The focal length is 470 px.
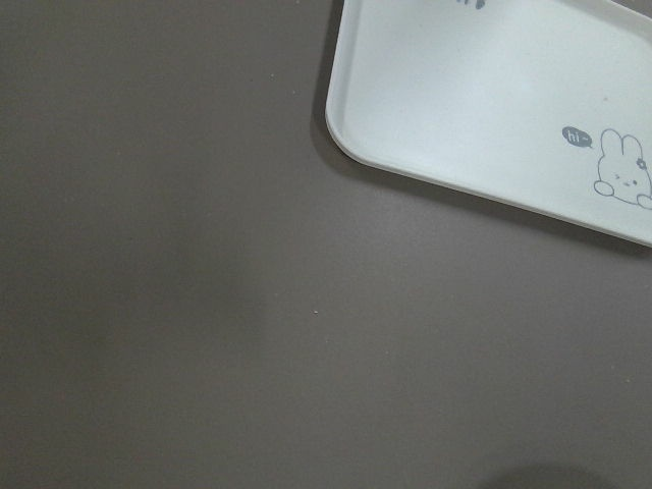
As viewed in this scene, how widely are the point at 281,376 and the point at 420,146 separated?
6.98 inches

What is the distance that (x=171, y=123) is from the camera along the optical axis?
28.1 centimetres

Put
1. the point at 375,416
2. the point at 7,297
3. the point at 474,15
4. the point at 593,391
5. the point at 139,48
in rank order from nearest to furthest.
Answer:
the point at 7,297 < the point at 375,416 < the point at 139,48 < the point at 593,391 < the point at 474,15

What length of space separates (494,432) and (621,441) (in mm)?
96

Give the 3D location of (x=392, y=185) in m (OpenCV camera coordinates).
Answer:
(0.043, -0.040, 0.311)

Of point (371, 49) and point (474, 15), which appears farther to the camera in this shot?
point (474, 15)

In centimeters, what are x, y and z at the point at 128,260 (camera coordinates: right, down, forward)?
(-10.6, 0.7, 25.3)

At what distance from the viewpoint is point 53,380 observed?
22.9cm

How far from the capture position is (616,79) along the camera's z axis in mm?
399

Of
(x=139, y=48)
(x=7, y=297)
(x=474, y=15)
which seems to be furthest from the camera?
(x=474, y=15)

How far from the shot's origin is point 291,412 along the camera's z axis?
255 millimetres

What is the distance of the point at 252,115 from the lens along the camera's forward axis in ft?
0.97

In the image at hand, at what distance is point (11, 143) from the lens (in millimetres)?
253

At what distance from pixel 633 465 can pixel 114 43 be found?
0.42 metres

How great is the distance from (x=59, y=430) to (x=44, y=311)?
5.8cm

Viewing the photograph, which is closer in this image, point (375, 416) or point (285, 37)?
point (375, 416)

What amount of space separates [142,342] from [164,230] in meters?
0.06

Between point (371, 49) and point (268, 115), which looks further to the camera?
point (371, 49)

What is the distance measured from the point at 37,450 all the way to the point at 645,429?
36.1cm

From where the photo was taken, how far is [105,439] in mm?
228

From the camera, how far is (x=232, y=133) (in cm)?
29.0

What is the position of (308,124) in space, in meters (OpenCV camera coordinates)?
(-0.012, -0.079, 0.306)

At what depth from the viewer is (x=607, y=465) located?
299 millimetres
